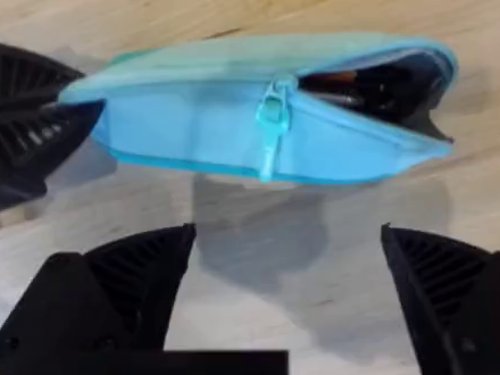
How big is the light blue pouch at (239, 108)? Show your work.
True size: about 20.5 cm
Edge pixels: (105, 108), (431, 108)
Apparent size = 431 - 105 = 326 px
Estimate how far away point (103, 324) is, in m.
0.115
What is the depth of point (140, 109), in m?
0.232
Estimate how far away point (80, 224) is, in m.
0.320
